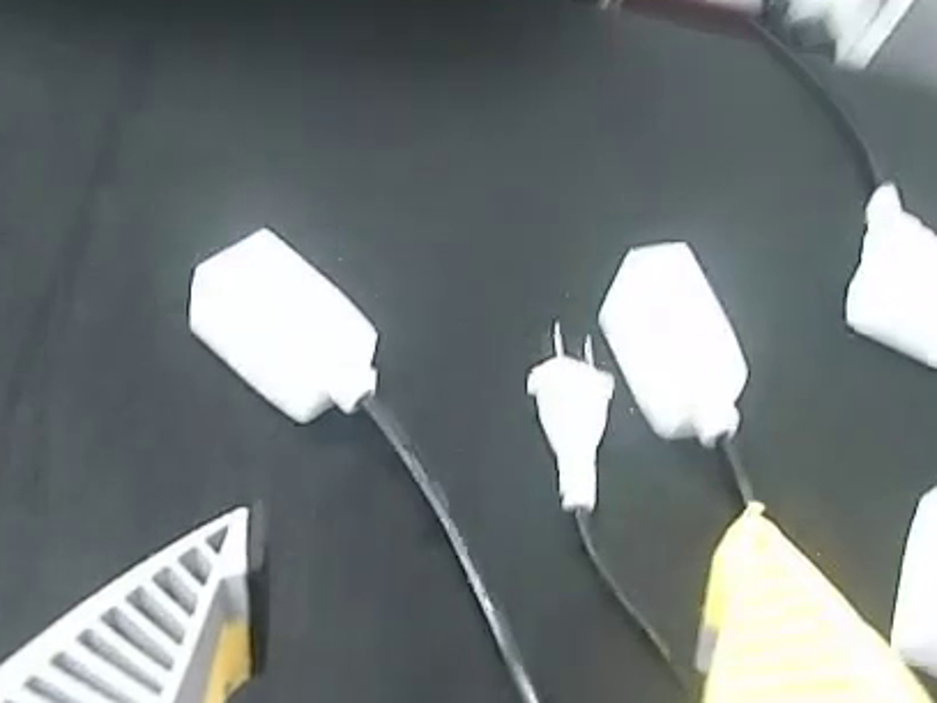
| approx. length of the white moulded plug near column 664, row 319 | 0.061 m. |
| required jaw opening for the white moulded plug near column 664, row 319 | 0.033 m. |
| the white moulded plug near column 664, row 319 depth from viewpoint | 0.301 m. |
